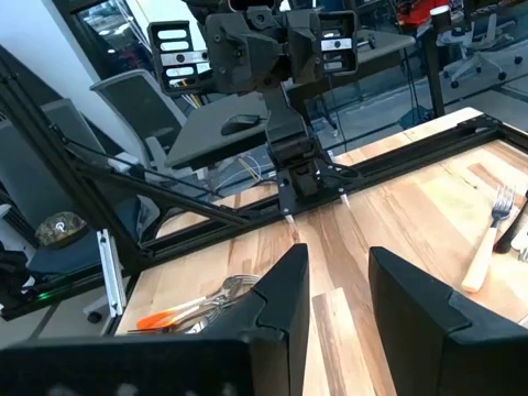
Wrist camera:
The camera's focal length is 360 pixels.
### Tell me which way, left or right, the TCP should go for the handle at [474, 278].
[A] right
[B] left
A

### Robot, how far up or down in your own frame do you need to shift to line up with the handle at [474, 278]?
[A] 17.8 centimeters down
[B] 17.8 centimeters up
A

### How far does the hand have to reach forward to get level with the handle at [474, 278]?
[A] 51.4 centimeters
[B] 25.8 centimeters
B

